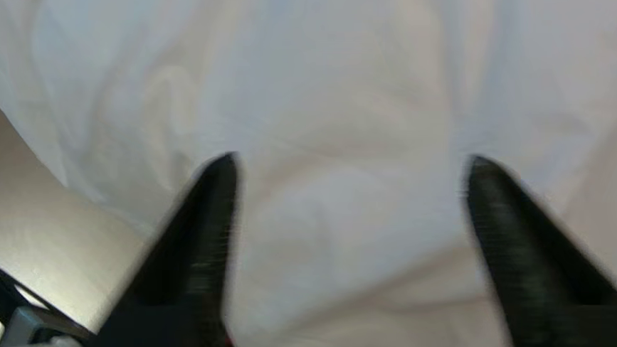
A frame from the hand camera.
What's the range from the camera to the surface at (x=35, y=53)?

Roughly 0.574 metres.

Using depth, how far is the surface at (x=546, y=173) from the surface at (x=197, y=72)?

Roughly 0.332 metres.

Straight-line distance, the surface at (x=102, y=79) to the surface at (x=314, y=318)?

Roughly 0.361 metres.

